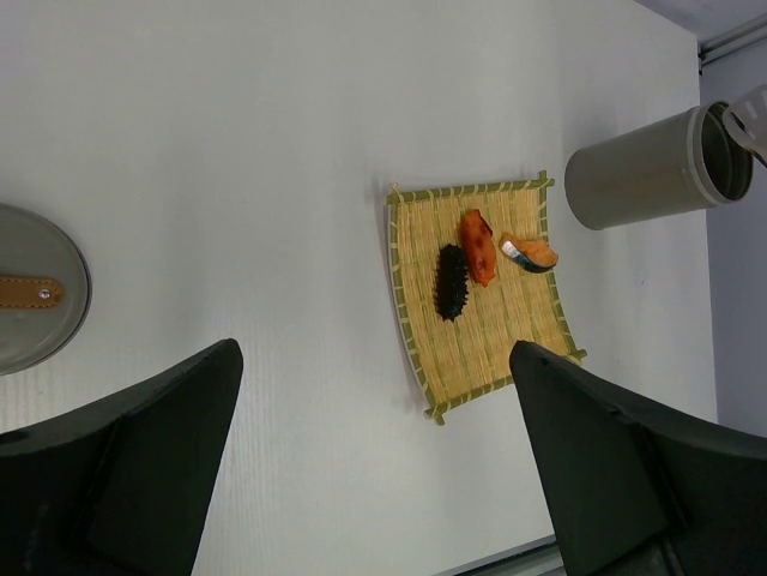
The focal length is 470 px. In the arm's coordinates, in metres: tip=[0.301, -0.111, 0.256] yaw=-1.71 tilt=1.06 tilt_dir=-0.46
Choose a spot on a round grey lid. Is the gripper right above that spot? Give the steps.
Round grey lid: at (36, 251)
Spot straight below the gripper: (225, 344)
Offset right in the picture ≈ -0.122 m
Offset up in the picture ≈ 0.058 m
Picture right, in the arm's axes = (cos(yaw), sin(yaw)) = (cos(-1.71), sin(-1.71)) = (-0.139, -0.990)
Picture up, in the arm's axes = (-sin(yaw), cos(yaw)) = (0.990, -0.139)
Move = offset right · picture right + offset up · picture up = -0.122 · (-0.139, -0.990) + 0.058 · (0.990, -0.139) = (0.074, 0.113) m
Target = tip + move = (0.301, -0.111) + (0.074, 0.113) = (0.375, 0.002) m
Length of the move = √(0.074² + 0.113²) = 0.135 m
Lined up (within 0.02 m)? 0.135 ≥ 0.02, so no
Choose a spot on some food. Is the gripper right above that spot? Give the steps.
Food: at (475, 231)
Spot straight below the gripper: (225, 344)
Offset right in the picture ≈ 0.228 m
Offset up in the picture ≈ 0.115 m
Picture right, in the arm's axes = (cos(yaw), sin(yaw)) = (cos(-1.71), sin(-1.71)) = (-0.139, -0.990)
Picture up, in the arm's axes = (-sin(yaw), cos(yaw)) = (0.990, -0.139)
Move = offset right · picture right + offset up · picture up = 0.228 · (-0.139, -0.990) + 0.115 · (0.990, -0.139) = (0.082, -0.242) m
Target = tip + move = (0.301, -0.111) + (0.082, -0.242) = (0.383, -0.353) m
Length of the move = √(0.082² + (-0.242)²) = 0.256 m
Lined up (within 0.02 m)? 0.256 ≥ 0.02, so no
